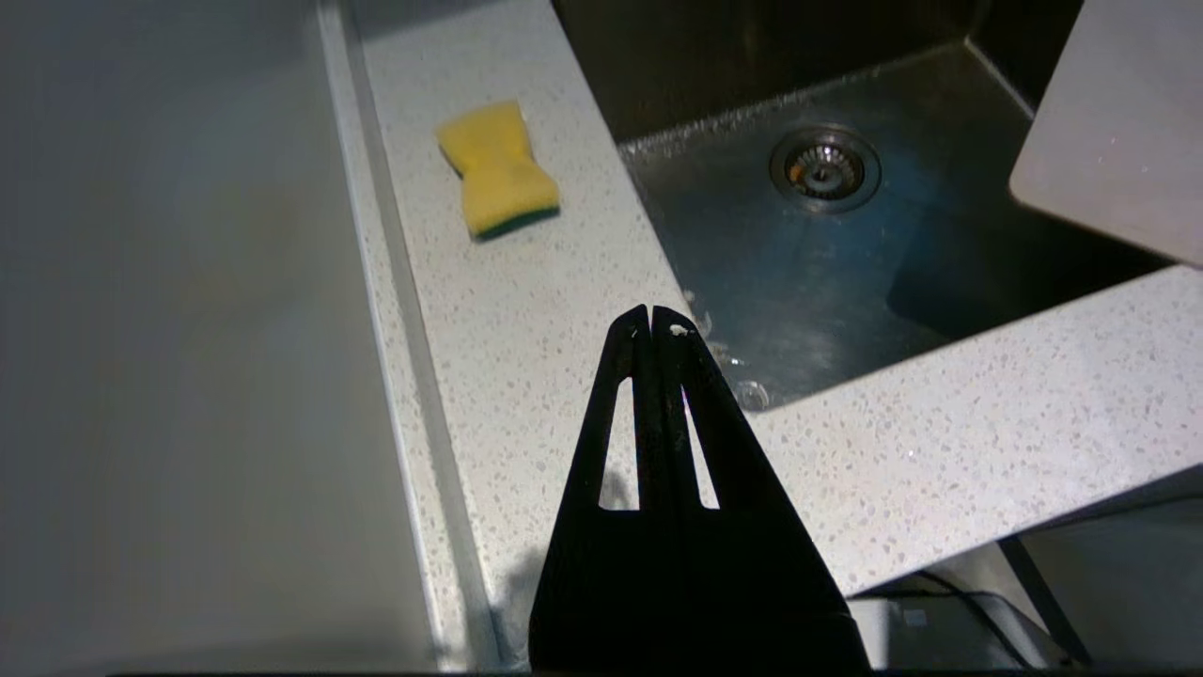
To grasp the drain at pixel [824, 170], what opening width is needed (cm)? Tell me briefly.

The width across the drain at pixel [824, 170] works out to 10.8 cm.

